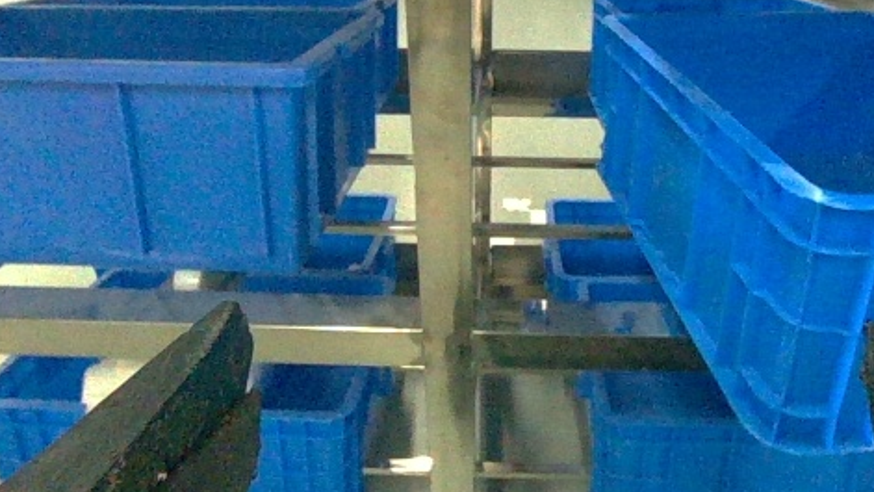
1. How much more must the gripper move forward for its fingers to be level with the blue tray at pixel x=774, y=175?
9.4 inches
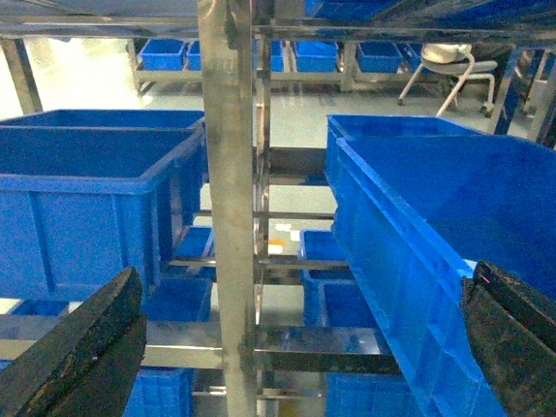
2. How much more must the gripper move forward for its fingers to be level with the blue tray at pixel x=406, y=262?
8.7 inches
